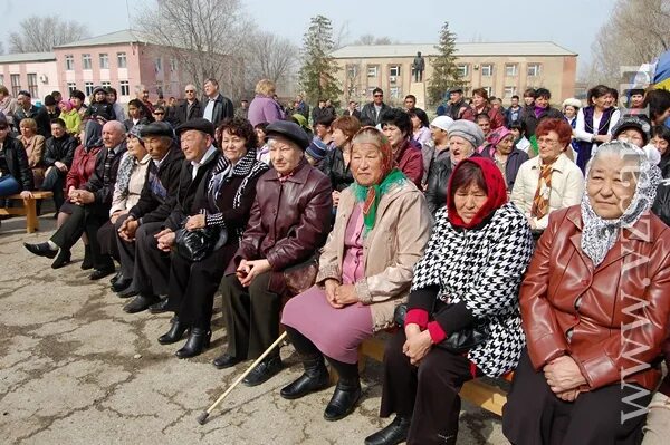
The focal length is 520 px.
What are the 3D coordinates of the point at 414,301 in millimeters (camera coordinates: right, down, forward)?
(407, 404, 2674)

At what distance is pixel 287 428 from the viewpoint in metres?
2.88

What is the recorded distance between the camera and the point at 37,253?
5465 mm

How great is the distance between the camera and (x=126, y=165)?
5.03 m

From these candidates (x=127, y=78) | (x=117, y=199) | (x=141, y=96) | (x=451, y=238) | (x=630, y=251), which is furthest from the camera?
(x=127, y=78)

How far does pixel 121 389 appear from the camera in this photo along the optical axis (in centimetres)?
332

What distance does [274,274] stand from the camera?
11.3 feet

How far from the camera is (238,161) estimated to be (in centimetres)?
401

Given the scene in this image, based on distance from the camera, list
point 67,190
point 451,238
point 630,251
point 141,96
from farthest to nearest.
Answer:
point 141,96, point 67,190, point 451,238, point 630,251

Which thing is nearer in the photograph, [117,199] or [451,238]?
[451,238]

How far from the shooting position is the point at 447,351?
248cm

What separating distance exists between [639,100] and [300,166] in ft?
15.0

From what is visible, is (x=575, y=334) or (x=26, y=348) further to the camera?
(x=26, y=348)

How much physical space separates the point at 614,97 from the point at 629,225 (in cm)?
509

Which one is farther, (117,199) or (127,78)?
(127,78)

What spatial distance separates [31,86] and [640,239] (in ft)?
226

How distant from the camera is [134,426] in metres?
2.93

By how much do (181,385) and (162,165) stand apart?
6.87 ft

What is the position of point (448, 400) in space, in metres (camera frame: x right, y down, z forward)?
(0.52, 0.82, 2.41)

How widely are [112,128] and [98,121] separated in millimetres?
2310

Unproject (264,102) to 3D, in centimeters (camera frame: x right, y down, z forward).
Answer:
(-91, -155, 675)

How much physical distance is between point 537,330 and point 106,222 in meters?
4.44

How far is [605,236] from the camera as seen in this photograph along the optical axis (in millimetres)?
2203
